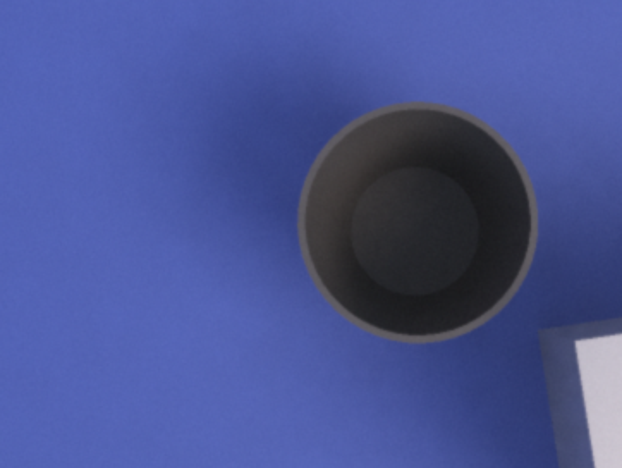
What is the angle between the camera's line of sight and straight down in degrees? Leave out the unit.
4
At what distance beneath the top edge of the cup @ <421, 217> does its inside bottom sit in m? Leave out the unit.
0.059
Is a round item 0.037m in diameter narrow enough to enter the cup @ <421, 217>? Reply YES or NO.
YES
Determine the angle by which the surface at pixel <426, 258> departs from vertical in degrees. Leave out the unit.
90
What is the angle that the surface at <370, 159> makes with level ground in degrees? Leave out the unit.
79
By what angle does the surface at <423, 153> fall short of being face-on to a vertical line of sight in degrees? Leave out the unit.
78
